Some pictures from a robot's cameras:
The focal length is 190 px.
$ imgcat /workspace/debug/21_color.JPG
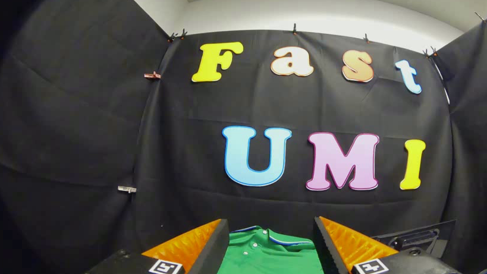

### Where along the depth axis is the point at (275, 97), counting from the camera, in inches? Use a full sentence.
In camera coordinates, the point at (275, 97) has a depth of 38.0 inches.

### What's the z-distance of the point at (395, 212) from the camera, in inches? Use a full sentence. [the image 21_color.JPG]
The depth of the point at (395, 212) is 26.8 inches.

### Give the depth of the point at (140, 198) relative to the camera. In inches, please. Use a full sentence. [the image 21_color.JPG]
The point at (140, 198) lies at roughly 34.6 inches from the camera.

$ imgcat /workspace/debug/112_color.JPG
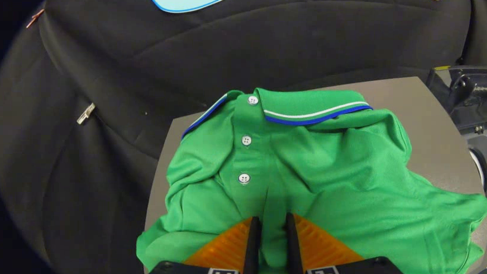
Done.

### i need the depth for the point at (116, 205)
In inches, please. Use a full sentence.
Judging by eye, the point at (116, 205) is 28.5 inches from the camera.

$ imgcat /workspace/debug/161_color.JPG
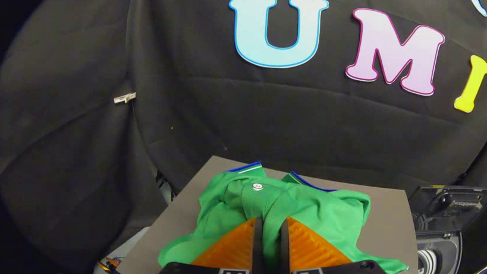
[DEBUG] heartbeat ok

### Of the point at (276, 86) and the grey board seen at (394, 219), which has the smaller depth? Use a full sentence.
Looking at the point at (276, 86) and the grey board seen at (394, 219), the camera sits closer to the grey board seen at (394, 219).

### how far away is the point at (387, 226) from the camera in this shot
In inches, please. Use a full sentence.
The camera is separated from the point at (387, 226) by 8.1 inches.

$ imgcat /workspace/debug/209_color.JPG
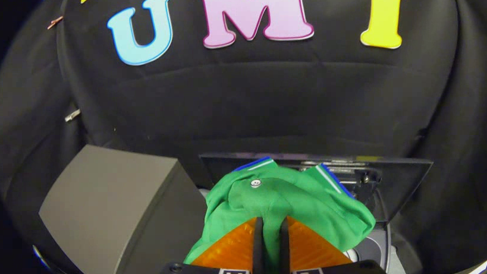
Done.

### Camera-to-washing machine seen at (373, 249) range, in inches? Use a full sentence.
The washing machine seen at (373, 249) is at a depth of 10.9 inches.

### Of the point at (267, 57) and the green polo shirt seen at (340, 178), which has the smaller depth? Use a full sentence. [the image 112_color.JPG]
Of the point at (267, 57) and the green polo shirt seen at (340, 178), the lower depth value goes to the green polo shirt seen at (340, 178).

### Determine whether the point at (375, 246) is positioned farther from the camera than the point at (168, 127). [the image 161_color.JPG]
no

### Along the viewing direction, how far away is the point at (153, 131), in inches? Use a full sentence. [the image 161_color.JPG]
From where the picture was taken, the point at (153, 131) is about 35.4 inches away.

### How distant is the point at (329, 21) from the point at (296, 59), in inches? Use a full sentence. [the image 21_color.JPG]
A straight line from the point at (296, 59) to the point at (329, 21) would be 22.2 inches long.

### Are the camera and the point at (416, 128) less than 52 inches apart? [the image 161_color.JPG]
yes

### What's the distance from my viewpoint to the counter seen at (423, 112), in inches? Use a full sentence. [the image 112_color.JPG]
Along the camera's viewing axis, the counter seen at (423, 112) is 6.7 inches out.

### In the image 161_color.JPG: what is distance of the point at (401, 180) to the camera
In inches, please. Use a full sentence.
Seen from the camera, the point at (401, 180) lies at a depth of 26.9 inches.

